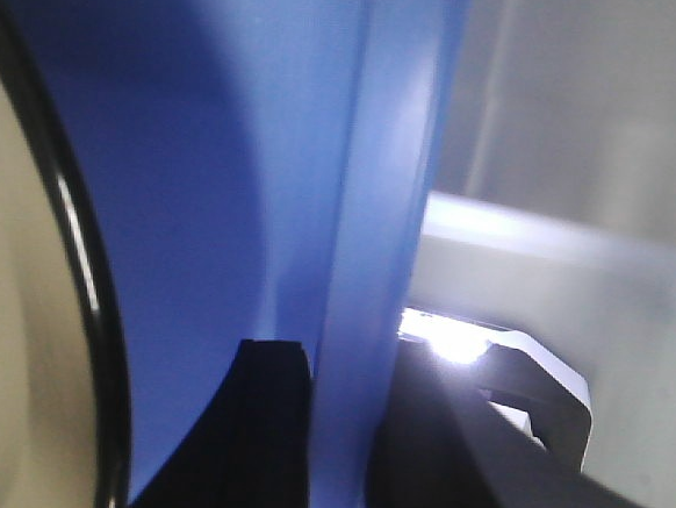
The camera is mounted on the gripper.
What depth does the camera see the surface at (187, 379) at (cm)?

15.4 cm.

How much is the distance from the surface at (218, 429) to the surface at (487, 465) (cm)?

3.7 cm.

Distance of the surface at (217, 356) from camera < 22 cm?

Yes.

